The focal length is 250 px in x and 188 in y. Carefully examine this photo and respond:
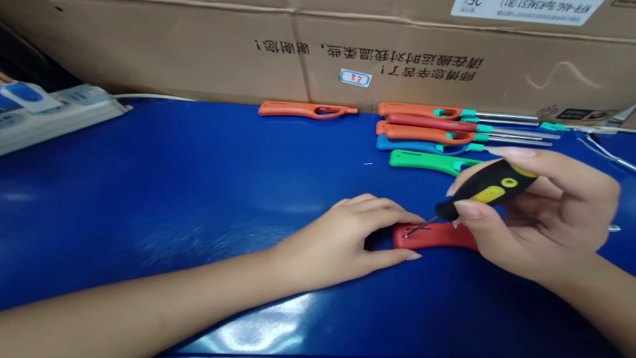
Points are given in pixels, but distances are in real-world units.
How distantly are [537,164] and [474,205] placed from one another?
4.2 centimetres

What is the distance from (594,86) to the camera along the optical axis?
25.9cm

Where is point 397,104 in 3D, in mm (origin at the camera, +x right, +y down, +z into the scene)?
(122, -152, 352)

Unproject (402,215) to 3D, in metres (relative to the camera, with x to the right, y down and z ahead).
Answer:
(0.079, 0.046, 0.222)

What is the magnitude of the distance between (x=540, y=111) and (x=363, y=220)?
38.6 centimetres

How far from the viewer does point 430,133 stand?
0.31 metres

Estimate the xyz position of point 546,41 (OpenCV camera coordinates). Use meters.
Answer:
(0.255, -0.205, 0.219)

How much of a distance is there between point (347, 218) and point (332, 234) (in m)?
0.02

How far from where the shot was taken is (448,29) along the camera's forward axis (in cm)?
23.5

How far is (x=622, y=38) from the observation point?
0.19 m

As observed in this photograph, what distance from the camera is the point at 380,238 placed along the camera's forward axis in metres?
0.26

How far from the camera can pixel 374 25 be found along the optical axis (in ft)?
0.83

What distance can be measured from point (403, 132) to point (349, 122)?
0.348 ft

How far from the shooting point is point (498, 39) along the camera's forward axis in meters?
0.23

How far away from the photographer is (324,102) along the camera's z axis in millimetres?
395

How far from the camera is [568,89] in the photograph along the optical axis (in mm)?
272
